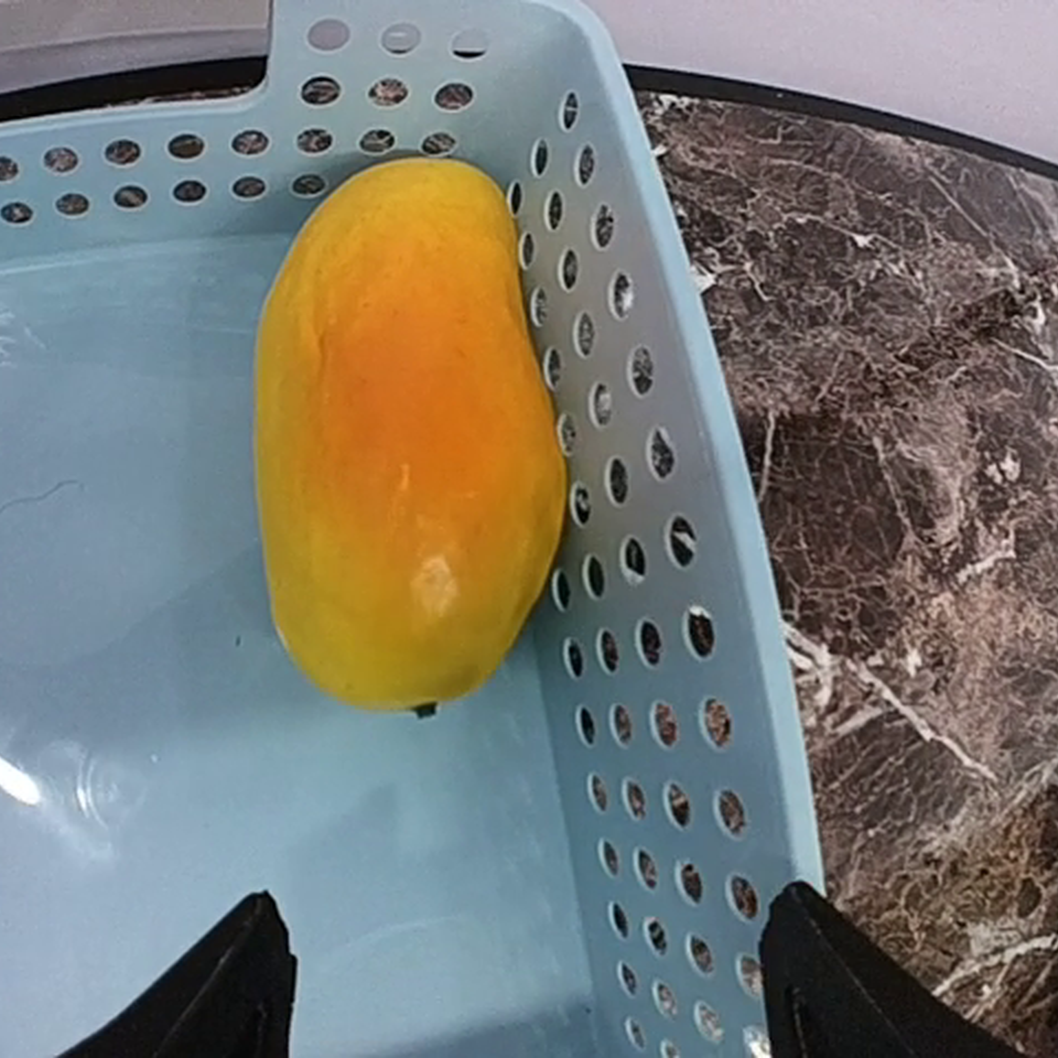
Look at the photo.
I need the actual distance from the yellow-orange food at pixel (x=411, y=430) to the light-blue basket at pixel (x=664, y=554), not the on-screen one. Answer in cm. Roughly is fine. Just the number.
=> 5
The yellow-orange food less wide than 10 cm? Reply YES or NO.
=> YES
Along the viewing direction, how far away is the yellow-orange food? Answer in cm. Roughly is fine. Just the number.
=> 13
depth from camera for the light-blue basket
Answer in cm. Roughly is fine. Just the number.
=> 13
